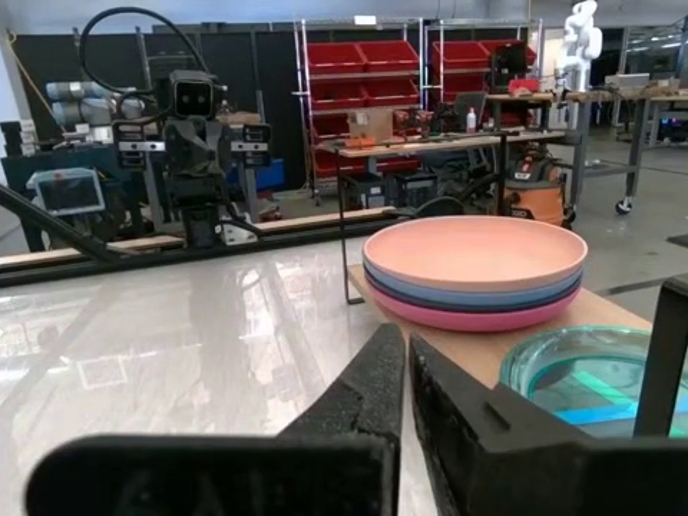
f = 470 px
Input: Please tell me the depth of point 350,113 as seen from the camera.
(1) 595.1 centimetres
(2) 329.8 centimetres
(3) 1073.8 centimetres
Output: 2
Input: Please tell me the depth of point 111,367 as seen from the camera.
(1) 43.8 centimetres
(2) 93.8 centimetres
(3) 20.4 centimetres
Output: 1
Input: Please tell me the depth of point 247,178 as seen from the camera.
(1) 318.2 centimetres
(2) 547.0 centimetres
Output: 1
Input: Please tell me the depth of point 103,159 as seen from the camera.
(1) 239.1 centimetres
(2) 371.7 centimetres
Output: 1
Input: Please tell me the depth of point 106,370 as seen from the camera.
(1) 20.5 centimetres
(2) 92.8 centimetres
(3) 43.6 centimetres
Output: 3
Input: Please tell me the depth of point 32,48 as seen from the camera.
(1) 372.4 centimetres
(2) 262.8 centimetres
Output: 1
